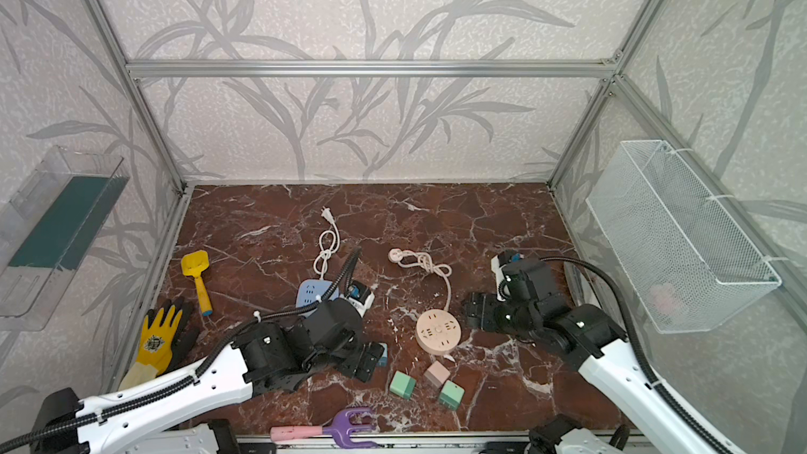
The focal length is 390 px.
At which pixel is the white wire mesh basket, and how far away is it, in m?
(671, 274), 0.800 m
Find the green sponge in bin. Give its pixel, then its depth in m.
(67, 228), 0.654 m
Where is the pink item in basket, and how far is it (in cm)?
(661, 295), 76.1 cm
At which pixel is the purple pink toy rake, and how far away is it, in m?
(341, 428), 0.782 m
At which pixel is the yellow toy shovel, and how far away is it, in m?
(193, 264), 1.028 m
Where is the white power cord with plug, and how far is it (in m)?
(329, 240), 1.095 m
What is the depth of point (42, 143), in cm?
73.5
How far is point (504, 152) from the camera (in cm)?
121.2
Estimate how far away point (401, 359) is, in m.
0.887
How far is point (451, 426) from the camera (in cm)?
79.9
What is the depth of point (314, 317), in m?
0.545
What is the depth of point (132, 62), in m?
0.956
